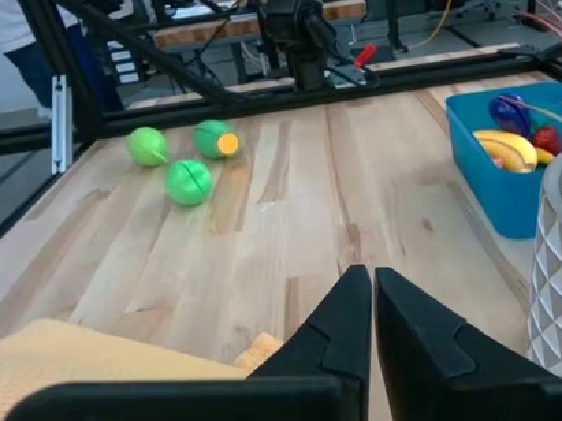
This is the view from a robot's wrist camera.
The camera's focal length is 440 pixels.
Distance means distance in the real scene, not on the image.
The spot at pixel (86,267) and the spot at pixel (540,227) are 16 inches apart.
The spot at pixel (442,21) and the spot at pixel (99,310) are 175 inches apart.
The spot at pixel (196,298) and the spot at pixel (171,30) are 63 inches apart.
